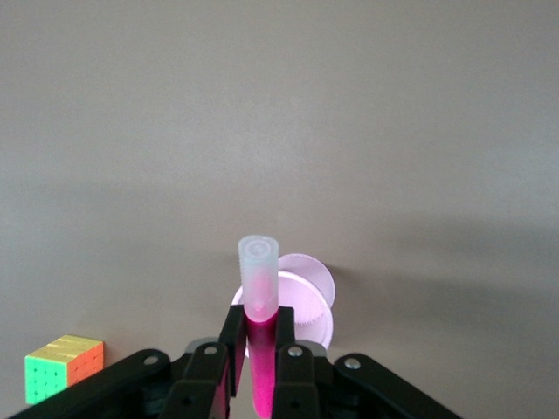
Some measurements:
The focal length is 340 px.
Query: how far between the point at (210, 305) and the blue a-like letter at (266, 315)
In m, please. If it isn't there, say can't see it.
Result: can't see it
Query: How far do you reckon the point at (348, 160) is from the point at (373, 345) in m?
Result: 0.206 meters.
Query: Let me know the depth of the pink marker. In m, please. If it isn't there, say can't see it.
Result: 0.136 meters.
